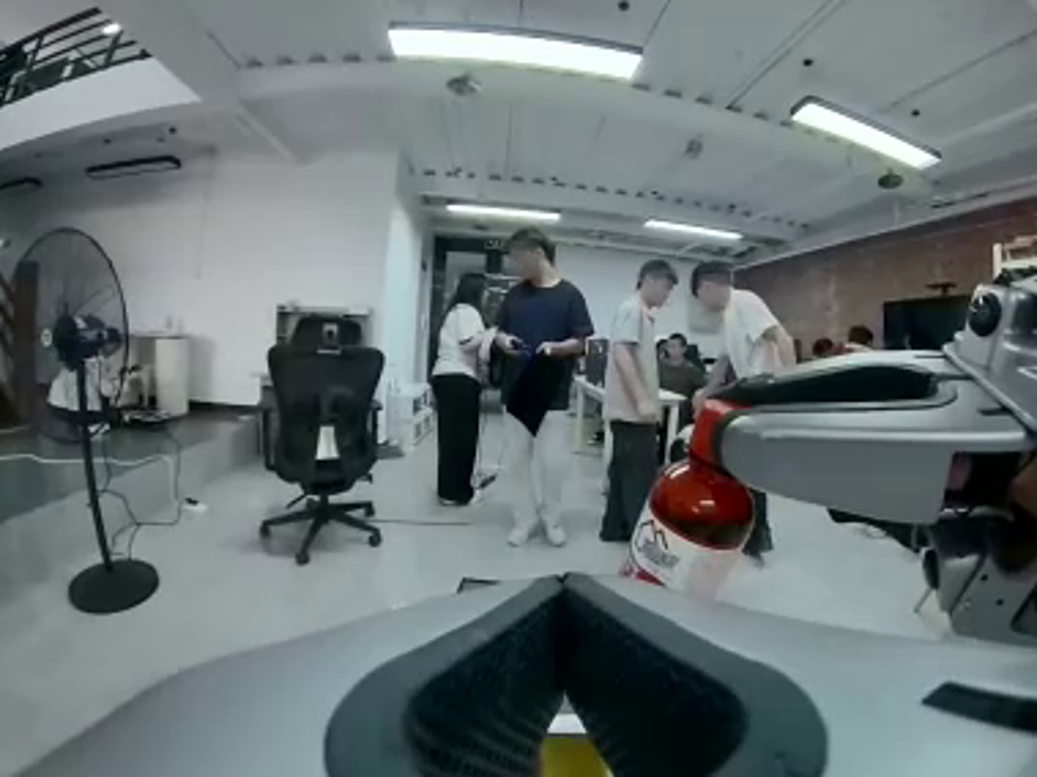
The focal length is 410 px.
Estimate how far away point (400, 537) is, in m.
2.11
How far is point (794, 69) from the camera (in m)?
2.07
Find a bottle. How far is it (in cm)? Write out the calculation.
Location: (696, 523)
Endpoints: (656, 481), (751, 524)
Size in the image = √((751 − 656)² + (524 − 481)²) = 104 px
Real size ≈ 4.3 cm
Depth = focal length × real size ÷ size in the image = 410 × 4.3 ÷ 104 = 17.0 cm
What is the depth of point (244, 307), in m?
3.26
